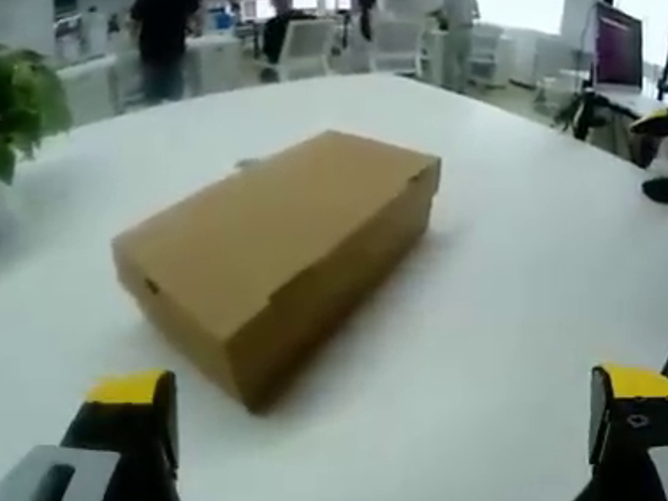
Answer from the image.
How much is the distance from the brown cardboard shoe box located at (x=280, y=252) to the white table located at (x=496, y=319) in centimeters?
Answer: Around 20.3 centimetres
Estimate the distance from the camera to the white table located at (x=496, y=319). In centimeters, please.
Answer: Around 31.4 centimetres
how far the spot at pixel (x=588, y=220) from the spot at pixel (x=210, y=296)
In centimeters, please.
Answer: Around 48.7 centimetres
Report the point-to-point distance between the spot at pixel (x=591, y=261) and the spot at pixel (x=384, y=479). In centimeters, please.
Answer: Around 34.3 centimetres
